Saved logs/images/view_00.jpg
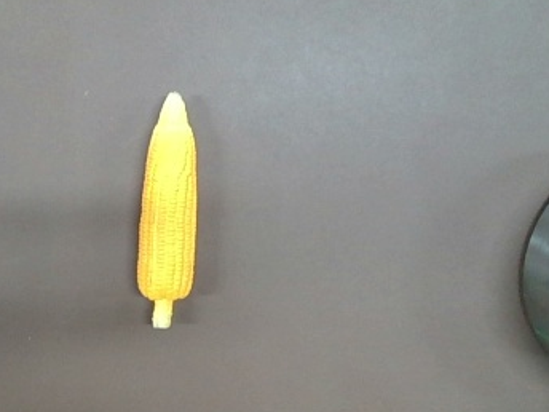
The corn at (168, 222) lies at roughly 52 centimeters from the camera.
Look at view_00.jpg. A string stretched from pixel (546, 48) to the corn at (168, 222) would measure 36 centimeters.
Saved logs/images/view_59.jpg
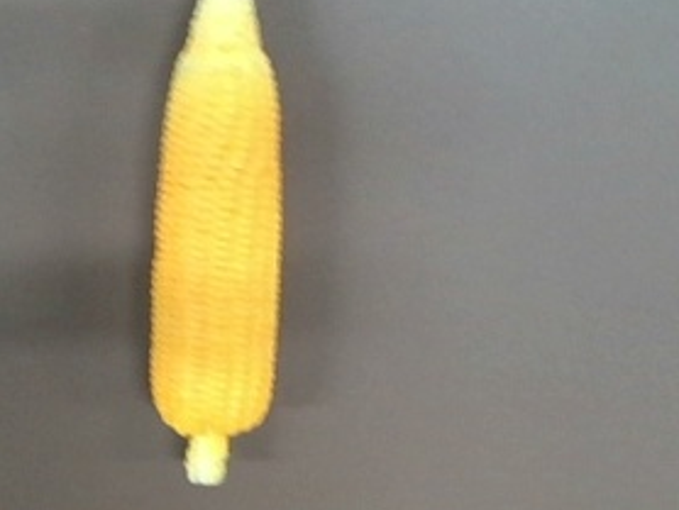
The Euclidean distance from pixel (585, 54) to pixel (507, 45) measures 3 centimeters.
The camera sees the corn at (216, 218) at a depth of 35 centimeters.
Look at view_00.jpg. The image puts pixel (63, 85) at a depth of 54 centimeters.
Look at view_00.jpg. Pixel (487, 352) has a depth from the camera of 61 centimeters.
